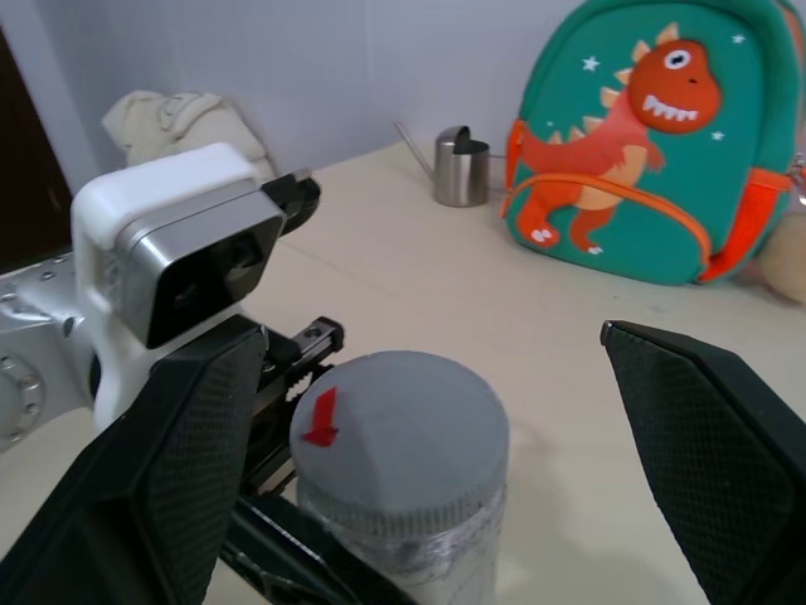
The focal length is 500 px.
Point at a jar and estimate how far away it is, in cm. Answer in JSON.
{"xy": [416, 555], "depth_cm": 11.5}
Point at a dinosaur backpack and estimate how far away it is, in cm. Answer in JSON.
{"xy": [642, 140], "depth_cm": 44.9}
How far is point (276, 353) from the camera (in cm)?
18.0
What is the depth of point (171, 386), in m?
0.071
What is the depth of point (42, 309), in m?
0.166
